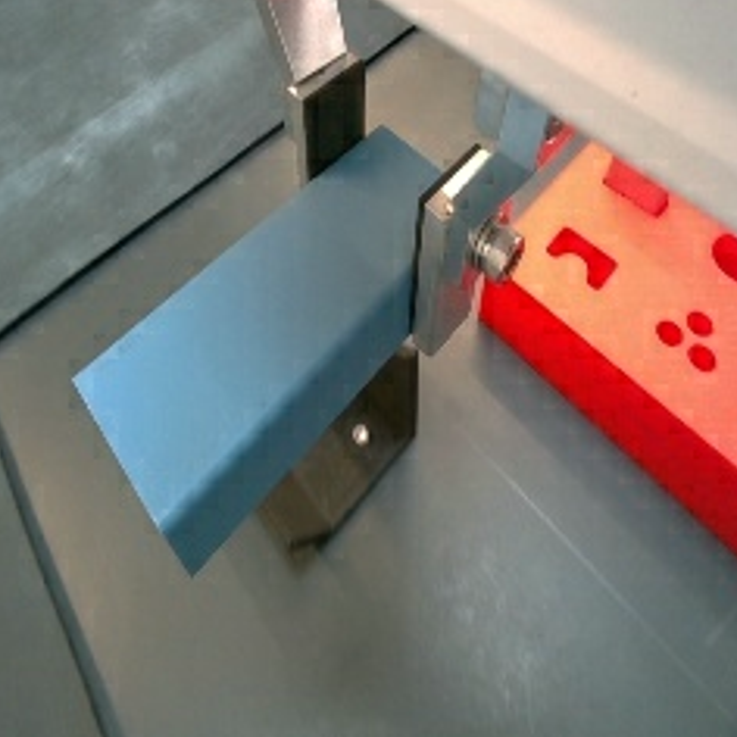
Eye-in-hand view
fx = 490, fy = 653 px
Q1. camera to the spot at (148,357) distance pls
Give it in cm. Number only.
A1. 11.6

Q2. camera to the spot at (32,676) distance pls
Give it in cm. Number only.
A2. 26.1

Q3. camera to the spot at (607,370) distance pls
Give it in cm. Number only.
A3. 29.9

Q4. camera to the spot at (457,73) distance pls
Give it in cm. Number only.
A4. 51.9

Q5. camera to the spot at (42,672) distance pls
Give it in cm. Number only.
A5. 26.4

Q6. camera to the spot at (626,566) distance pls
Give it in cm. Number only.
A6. 29.0

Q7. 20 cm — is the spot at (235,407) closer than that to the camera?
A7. Yes

